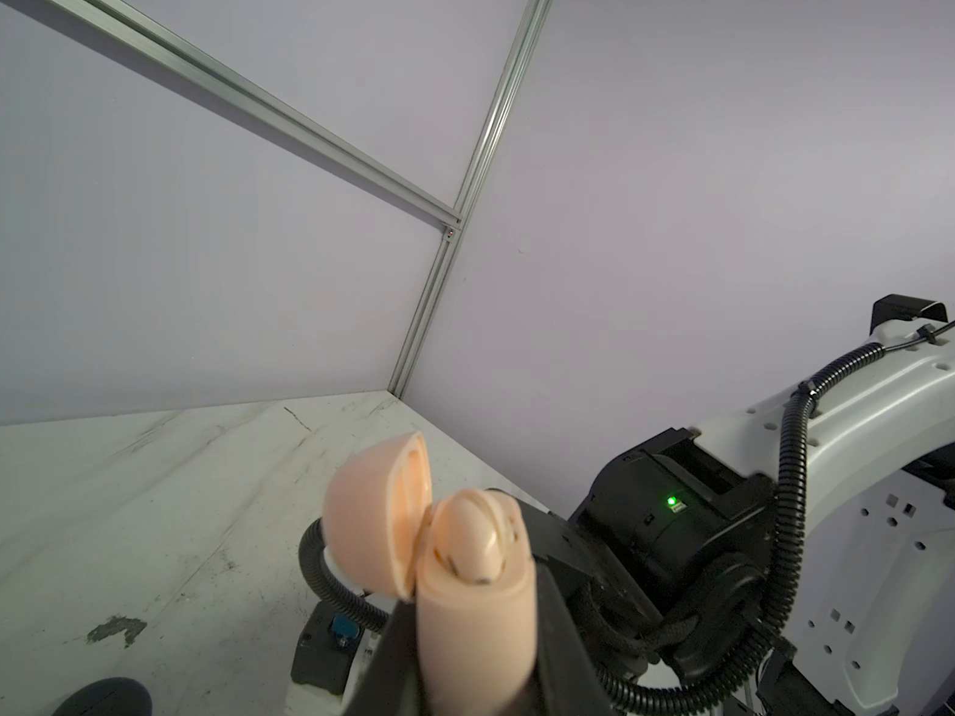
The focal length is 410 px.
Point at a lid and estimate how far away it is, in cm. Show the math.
Pixel: (376, 504)
Opposite edges: (325, 499), (422, 518)
Span in pixels = sqrt((422 - 325)^2 + (518 - 499)^2) = 99 px
Physical span: about 1.9 cm
Distance from the camera = focal length * physical span / span in pixels = 410 * 1.9 / 99 = 7.9 cm
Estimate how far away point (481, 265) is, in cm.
89.7
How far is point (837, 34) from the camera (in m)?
0.61
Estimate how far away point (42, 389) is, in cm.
44.9
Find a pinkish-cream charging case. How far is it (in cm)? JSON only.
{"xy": [445, 557], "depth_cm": 7.4}
